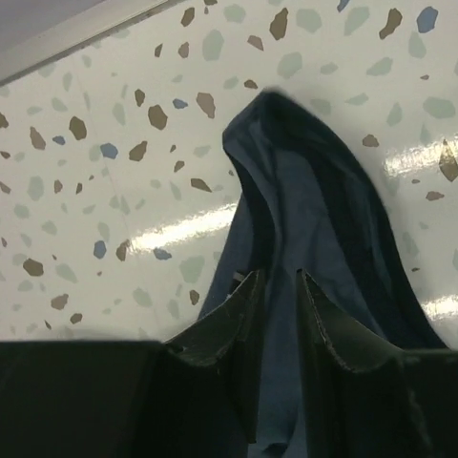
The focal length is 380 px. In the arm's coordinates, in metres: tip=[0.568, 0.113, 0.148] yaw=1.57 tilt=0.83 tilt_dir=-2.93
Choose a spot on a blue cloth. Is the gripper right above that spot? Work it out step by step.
Blue cloth: pixel (311, 215)
Spot straight below the gripper: (319, 248)
Gap right in the image ~ -0.005 m
Gap up in the image ~ 0.023 m
Image right, in the arm's axes = (cos(yaw), sin(yaw)) = (cos(1.57), sin(1.57)) = (0.001, 1.000)
Image up, in the arm's axes = (-sin(yaw), cos(yaw)) = (-1.000, 0.001)
Move = gap right * image right + gap up * image up = -0.005 * (0.001, 1.000) + 0.023 * (-1.000, 0.001) = (-0.023, -0.005) m
New position = tip + move = (0.568, 0.113) + (-0.023, -0.005) = (0.545, 0.108) m
Distance to move = sqrt((-0.023)**2 + (-0.005)**2) = 0.024 m
Lined up (within 0.02 m)? 0.024 >= 0.02, so no
